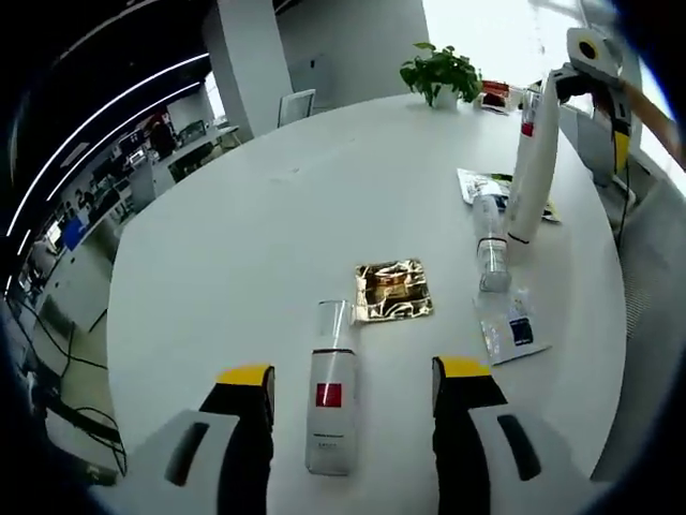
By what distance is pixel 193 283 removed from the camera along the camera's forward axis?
9.39 inches

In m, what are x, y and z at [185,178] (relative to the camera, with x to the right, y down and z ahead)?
(-0.608, -0.292, 0.651)

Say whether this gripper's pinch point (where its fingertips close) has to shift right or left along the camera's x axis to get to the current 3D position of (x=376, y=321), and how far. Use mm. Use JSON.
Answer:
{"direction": "right", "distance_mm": 25}

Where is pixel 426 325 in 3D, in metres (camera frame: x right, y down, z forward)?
(0.061, 0.054, 0.164)

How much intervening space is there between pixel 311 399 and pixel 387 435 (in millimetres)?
56

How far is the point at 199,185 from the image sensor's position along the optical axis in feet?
1.722

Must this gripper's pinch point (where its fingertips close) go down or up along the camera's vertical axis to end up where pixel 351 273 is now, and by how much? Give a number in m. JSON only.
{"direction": "up", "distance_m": 0.035}

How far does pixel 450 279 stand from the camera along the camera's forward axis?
189 mm

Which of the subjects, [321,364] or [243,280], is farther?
[243,280]

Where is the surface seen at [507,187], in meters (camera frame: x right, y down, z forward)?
(0.251, -0.109, 0.281)

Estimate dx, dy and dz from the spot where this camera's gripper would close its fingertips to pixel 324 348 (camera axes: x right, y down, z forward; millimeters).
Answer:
(-13, 9, 15)

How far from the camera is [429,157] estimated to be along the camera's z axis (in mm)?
383

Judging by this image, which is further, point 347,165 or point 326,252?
point 347,165

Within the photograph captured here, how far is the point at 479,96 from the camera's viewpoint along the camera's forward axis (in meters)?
0.808

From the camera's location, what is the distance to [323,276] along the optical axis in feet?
0.711

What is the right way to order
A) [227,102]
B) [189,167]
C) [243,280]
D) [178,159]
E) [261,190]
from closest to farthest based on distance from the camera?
1. [243,280]
2. [261,190]
3. [178,159]
4. [227,102]
5. [189,167]

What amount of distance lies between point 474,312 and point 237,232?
31.0cm

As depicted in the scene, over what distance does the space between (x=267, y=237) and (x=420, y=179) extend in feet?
0.783

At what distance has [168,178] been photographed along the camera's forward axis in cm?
143.8

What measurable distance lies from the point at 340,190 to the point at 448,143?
1.005ft

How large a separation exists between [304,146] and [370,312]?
514 mm

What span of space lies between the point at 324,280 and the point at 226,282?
117 mm

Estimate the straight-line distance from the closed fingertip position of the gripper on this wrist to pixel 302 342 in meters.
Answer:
0.060

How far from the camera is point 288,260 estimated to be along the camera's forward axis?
24.1 cm

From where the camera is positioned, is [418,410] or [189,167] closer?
[418,410]

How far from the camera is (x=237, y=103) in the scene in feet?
6.347

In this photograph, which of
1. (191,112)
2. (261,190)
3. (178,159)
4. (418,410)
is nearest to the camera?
(418,410)
